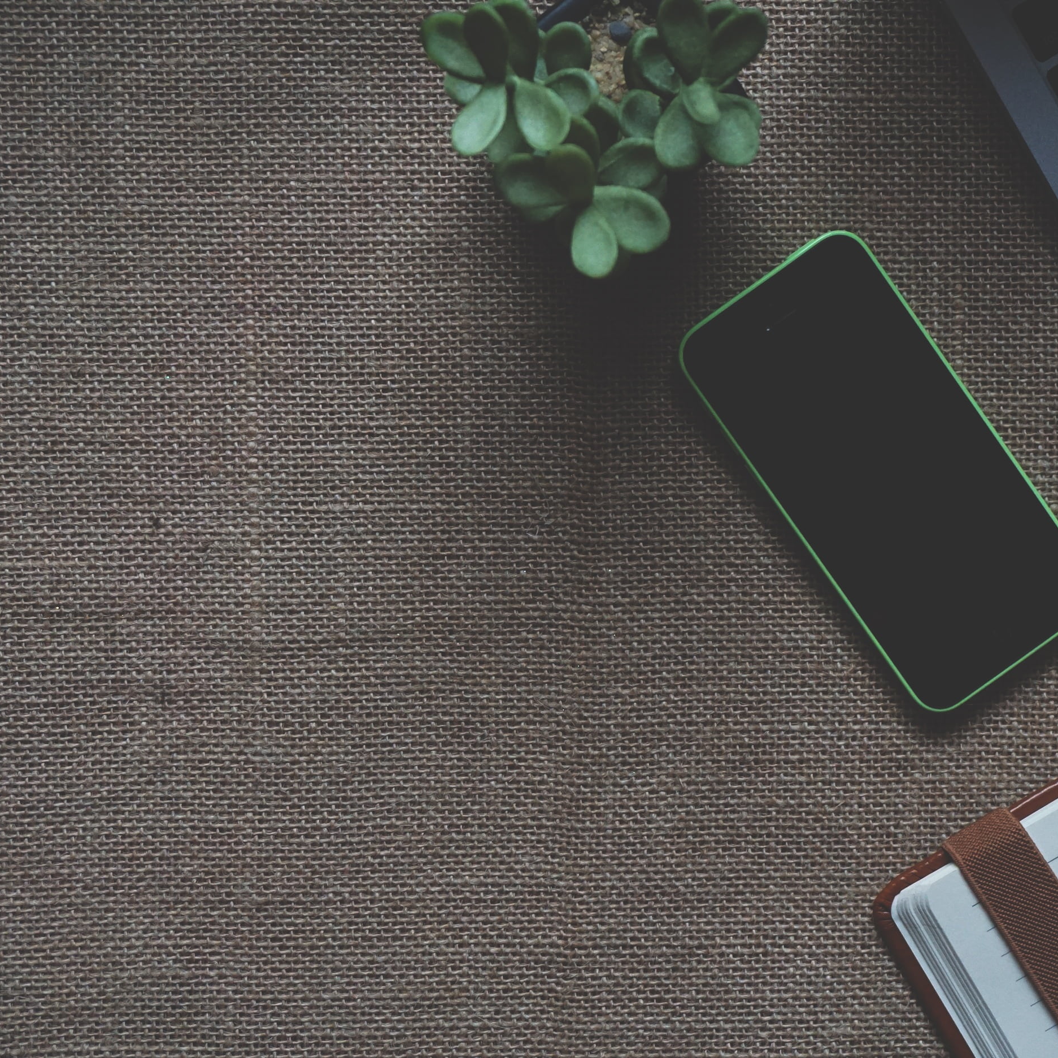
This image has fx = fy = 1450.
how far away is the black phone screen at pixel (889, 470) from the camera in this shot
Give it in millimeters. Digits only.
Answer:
396
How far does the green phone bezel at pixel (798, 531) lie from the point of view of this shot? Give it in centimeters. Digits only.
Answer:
39.7
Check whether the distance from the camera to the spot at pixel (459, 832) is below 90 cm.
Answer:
yes
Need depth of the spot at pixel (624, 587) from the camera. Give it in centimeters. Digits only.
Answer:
40.4
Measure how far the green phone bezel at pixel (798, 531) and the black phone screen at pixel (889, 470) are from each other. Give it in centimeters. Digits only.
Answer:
3.0
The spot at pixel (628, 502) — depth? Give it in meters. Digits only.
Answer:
0.403
